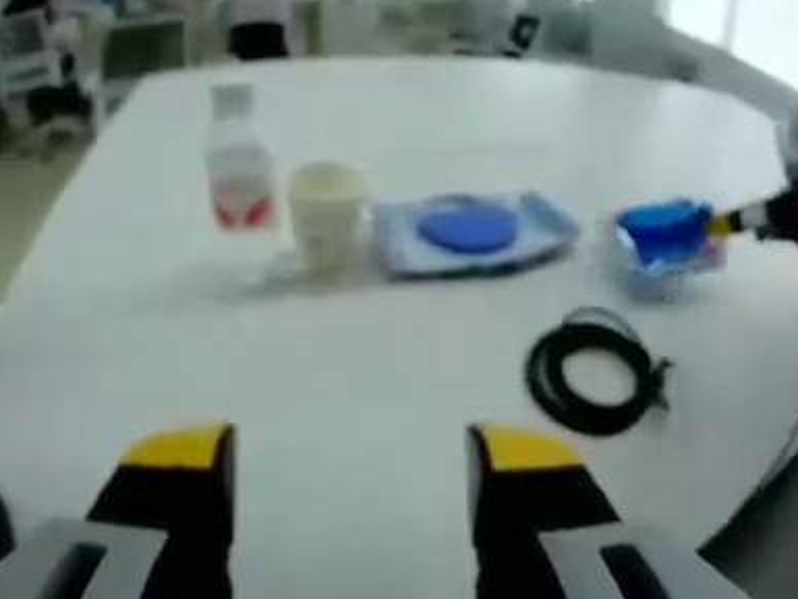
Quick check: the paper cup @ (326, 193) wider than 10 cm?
No
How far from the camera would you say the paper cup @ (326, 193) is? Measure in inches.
14 in
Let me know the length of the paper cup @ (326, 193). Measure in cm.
10 cm
